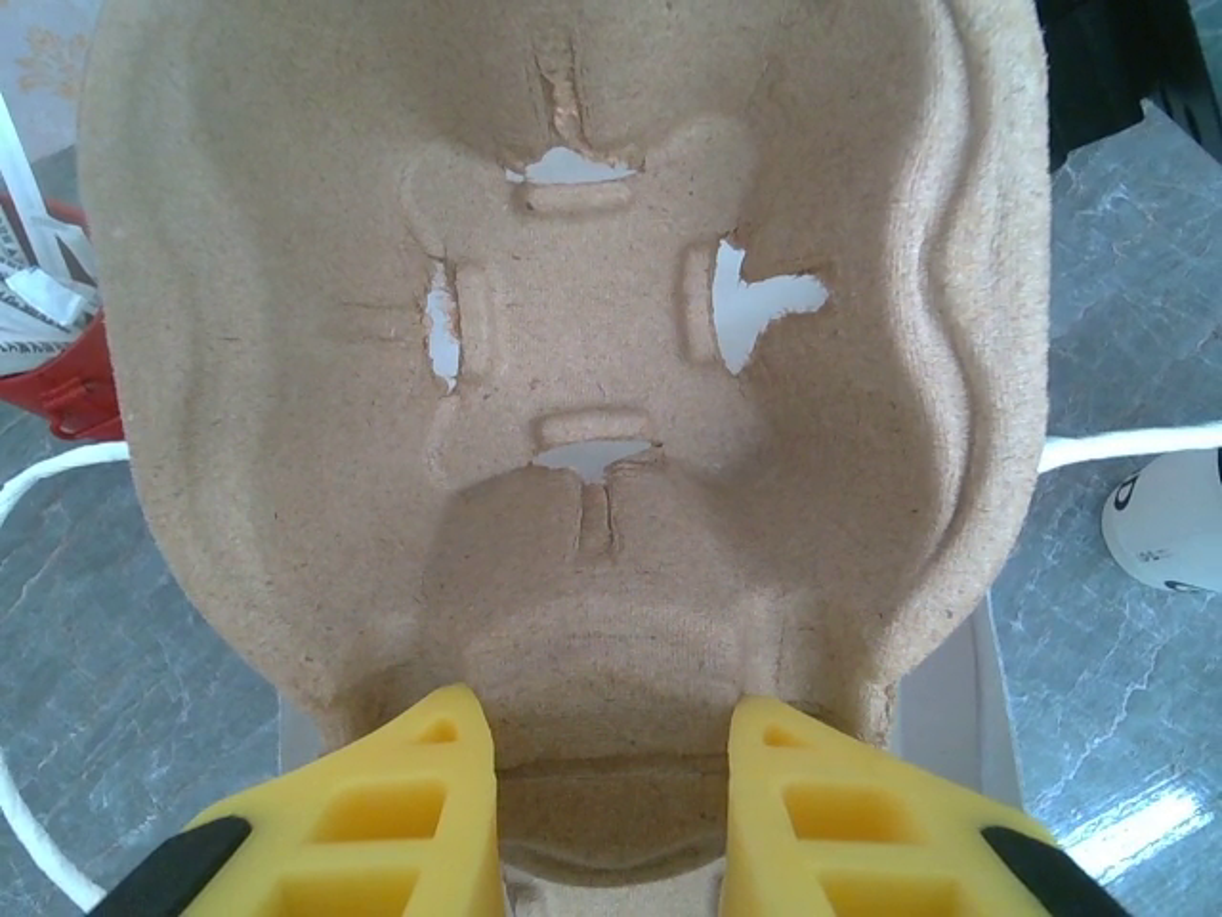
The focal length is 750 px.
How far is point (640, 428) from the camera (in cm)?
11.7
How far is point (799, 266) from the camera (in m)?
0.09
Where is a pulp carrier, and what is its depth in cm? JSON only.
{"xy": [573, 230], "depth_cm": 11.4}
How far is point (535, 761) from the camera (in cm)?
8.8
